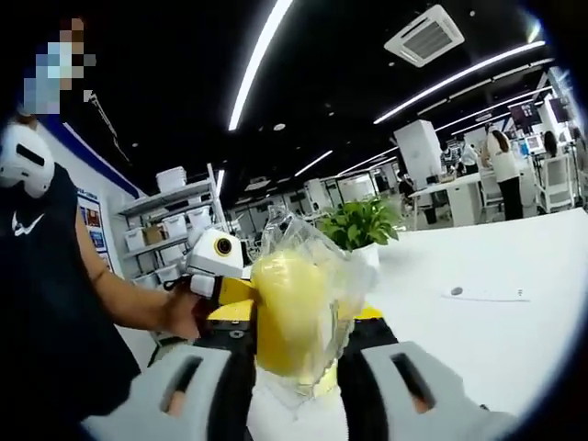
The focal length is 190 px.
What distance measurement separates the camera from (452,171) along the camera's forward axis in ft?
8.62

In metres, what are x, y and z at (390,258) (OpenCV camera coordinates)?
(0.448, 0.198, 0.824)

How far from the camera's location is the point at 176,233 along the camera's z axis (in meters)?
1.97

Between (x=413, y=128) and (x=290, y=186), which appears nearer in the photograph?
(x=413, y=128)

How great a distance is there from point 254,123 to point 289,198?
294.6 cm

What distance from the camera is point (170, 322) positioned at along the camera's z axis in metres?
0.21

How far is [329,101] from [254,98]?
4.201 feet

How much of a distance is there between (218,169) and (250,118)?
1.86 m

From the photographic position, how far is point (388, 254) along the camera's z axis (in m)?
0.87

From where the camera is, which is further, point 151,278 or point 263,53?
point 151,278

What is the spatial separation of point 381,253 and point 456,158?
3334 mm

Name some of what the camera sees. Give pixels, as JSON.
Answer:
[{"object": "white table", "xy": [478, 340]}, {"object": "yellow silicone block", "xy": [287, 317]}]

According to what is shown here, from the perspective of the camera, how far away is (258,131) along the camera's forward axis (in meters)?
3.31

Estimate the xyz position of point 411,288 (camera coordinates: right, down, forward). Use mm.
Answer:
(376, 231, 516)

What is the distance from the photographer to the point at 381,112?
11.398 ft

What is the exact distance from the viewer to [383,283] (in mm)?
629

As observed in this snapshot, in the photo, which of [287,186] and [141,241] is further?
[287,186]

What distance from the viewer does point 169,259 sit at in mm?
3438
